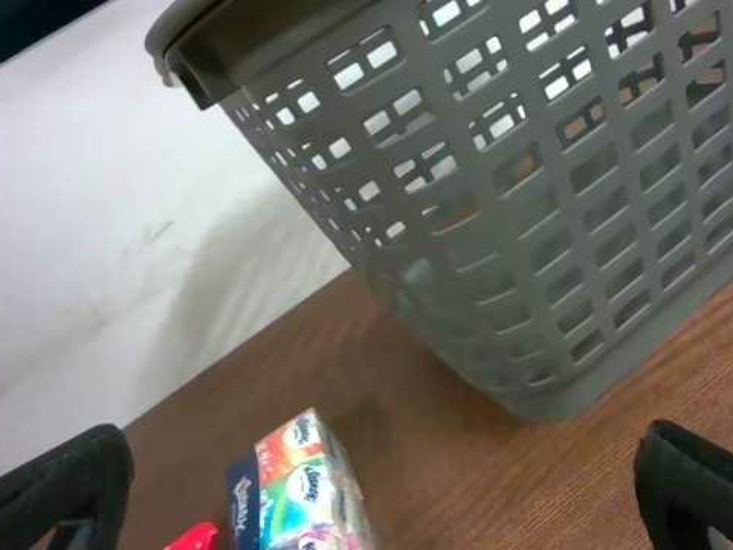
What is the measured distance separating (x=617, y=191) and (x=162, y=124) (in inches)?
18.88

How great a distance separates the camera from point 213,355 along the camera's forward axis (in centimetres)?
63.8

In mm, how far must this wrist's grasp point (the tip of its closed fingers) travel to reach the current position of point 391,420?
297

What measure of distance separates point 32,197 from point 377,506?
47.7 centimetres

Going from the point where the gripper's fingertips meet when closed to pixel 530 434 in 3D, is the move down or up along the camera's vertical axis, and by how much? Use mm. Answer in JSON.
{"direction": "down", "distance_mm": 65}

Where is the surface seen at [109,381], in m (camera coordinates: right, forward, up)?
(-0.307, 0.612, -0.127)

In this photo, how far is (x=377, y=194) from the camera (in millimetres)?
214

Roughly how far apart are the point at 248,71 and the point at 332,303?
1.386ft

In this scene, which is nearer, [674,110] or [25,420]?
[674,110]

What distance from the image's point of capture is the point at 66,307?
0.577 meters

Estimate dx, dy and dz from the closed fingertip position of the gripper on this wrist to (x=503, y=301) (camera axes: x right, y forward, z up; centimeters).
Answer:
(6.4, 15.2, 2.0)

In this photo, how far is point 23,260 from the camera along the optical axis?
1.813 ft

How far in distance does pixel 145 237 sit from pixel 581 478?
1.670 ft

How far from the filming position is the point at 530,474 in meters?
0.279

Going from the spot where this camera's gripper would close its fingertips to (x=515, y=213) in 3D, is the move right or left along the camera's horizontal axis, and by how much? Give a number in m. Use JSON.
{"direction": "right", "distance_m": 0.061}

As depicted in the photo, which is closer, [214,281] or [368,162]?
[368,162]

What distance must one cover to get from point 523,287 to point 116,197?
0.482 metres

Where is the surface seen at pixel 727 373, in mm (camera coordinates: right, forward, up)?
(201, 261, -55)

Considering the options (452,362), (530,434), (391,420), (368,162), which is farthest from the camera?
(391,420)

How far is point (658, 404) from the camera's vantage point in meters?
0.270

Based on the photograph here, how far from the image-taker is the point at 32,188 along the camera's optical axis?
0.537 metres

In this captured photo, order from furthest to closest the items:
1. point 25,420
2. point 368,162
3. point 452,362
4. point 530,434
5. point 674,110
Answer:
1. point 25,420
2. point 452,362
3. point 530,434
4. point 674,110
5. point 368,162

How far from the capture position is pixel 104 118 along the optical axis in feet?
1.760

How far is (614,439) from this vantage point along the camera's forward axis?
0.267 meters

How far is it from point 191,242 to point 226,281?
6.3cm

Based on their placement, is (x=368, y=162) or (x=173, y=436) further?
(x=173, y=436)

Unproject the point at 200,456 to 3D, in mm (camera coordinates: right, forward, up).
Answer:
(-158, 486, -174)
